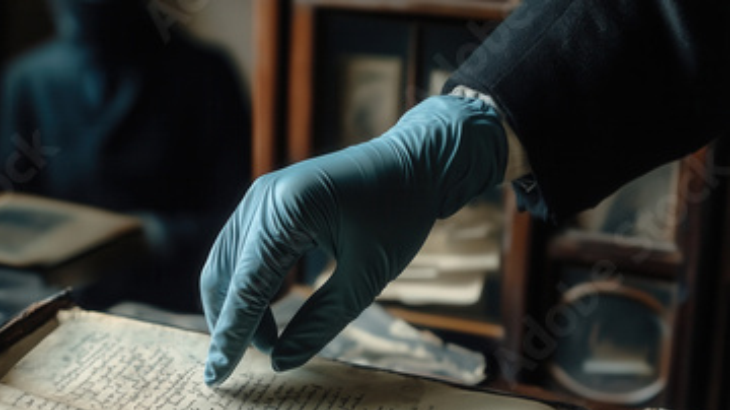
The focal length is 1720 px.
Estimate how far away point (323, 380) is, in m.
0.830
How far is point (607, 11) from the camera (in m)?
0.862
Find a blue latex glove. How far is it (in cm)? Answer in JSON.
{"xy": [347, 226], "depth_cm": 85.3}
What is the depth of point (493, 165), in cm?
89.8
